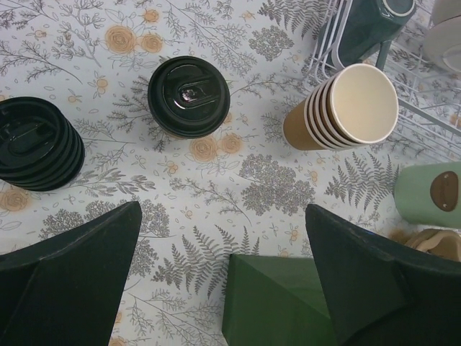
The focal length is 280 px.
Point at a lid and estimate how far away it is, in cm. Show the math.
Location: (188, 95)
Edge pixels: (188, 56), (188, 138)
Size in pixels = 138 - 56 = 82 px
Real size ≈ 8.5 cm
Distance from the camera = focal length · real size / size in pixels = 280 · 8.5 / 82 = 29.0 cm
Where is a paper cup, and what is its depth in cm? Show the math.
Location: (362, 96)
Edge pixels: (362, 63), (362, 143)
Size in pixels = 143 - 63 = 80 px
Real size ≈ 8.7 cm
Distance from the camera = focal length · real size / size in pixels = 280 · 8.7 / 80 = 30.4 cm
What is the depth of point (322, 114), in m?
0.31
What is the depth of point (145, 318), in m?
0.36
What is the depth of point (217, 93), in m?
0.30
